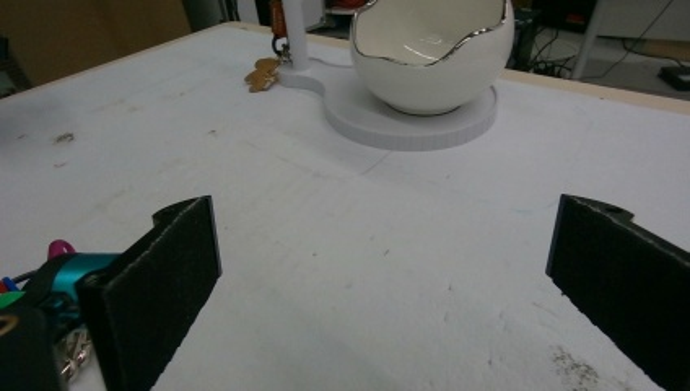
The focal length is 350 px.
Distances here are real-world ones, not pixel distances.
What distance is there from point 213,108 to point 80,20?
1.58 meters

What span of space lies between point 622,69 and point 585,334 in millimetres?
2214

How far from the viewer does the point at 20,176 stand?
0.31m

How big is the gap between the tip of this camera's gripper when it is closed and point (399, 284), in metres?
0.10

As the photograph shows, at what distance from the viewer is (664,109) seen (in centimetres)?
32.5

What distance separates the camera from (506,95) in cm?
36.1

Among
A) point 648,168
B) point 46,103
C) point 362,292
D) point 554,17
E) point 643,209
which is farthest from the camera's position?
point 554,17

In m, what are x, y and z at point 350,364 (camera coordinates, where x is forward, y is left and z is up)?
(0.168, -0.003, -0.080)

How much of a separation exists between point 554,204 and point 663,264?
0.20m

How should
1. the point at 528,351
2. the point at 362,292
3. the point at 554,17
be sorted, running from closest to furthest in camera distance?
1. the point at 528,351
2. the point at 362,292
3. the point at 554,17

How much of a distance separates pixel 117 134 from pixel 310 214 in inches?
9.59

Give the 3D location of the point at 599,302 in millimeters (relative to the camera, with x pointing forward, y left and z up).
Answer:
(79, -58, -24)

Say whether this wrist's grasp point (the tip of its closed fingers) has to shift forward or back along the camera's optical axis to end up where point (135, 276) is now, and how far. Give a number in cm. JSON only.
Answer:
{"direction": "back", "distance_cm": 5.2}

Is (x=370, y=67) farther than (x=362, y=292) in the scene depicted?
Yes

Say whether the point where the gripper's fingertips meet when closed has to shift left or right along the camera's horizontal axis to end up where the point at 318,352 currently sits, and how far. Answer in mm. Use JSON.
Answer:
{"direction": "left", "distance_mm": 22}

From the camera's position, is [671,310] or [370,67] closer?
[671,310]

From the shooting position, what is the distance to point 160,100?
0.41 metres

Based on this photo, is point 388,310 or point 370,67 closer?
point 388,310

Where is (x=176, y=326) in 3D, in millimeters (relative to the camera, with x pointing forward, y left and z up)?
(71, 34, -27)

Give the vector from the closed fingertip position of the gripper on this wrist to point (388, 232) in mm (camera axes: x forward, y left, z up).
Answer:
(119, -20, -15)

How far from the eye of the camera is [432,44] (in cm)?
34.5

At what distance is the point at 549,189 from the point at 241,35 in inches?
20.83

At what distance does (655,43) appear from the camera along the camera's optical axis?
1849 millimetres

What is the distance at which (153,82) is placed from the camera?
45.5 cm

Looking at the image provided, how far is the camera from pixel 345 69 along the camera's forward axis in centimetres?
40.6

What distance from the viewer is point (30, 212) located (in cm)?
27.2
